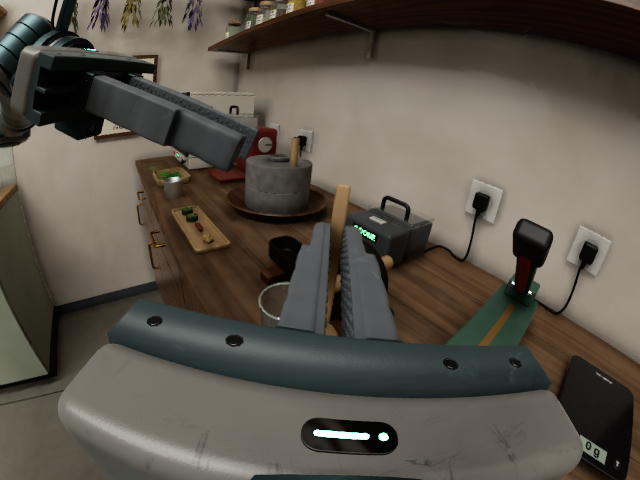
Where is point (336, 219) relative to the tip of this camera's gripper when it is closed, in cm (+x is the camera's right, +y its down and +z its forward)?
(0.0, -1.4, -0.7)

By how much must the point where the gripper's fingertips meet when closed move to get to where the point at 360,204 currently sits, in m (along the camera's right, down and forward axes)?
(0.122, -0.117, 0.741)

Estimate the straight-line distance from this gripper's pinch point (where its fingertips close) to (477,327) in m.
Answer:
0.310

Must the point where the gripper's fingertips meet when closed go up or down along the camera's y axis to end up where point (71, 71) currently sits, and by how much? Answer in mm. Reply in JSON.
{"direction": "up", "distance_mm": 116}

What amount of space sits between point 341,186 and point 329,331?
0.109m

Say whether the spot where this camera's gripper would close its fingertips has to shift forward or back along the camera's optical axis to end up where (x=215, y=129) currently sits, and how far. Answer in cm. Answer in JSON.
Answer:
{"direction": "back", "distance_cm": 5.2}

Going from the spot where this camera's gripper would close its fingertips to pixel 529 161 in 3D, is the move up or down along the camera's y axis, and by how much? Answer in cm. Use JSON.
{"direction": "up", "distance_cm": 17.1}

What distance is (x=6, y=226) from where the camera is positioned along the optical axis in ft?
2.414

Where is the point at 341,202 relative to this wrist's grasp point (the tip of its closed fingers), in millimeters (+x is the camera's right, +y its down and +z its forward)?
(4, -26, -9)

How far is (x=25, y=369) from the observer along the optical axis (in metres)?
0.740

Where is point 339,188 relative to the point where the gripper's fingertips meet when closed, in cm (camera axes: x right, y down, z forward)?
(0.2, -3.5, -1.1)

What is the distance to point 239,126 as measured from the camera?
0.639ft

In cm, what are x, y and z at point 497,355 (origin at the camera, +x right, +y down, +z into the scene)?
(5.4, 3.5, 7.3)

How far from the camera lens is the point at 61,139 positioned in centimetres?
98.6

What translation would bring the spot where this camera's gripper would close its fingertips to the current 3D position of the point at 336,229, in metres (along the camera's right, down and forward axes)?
(0.000, -0.007, -0.006)

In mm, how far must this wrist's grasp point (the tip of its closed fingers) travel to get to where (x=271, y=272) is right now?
324

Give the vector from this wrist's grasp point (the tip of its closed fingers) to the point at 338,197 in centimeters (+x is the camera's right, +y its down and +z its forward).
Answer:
(0.2, -2.9, -1.0)

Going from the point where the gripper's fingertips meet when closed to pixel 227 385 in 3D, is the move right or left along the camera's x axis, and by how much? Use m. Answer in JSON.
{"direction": "left", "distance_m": 0.031}
